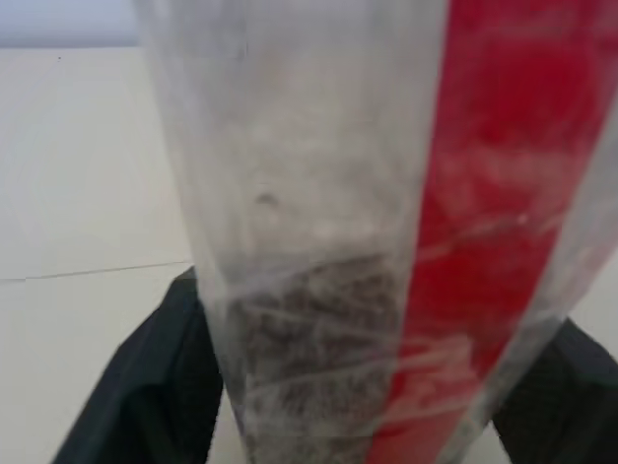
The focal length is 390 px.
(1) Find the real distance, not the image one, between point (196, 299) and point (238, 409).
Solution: 22 mm
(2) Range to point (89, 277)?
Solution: 168 mm
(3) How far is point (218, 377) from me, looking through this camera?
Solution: 70 mm
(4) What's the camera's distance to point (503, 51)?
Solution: 68 mm
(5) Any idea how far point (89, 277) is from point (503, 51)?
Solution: 172 mm
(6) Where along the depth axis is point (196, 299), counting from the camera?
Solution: 70 mm
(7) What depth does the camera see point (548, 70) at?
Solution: 75 mm
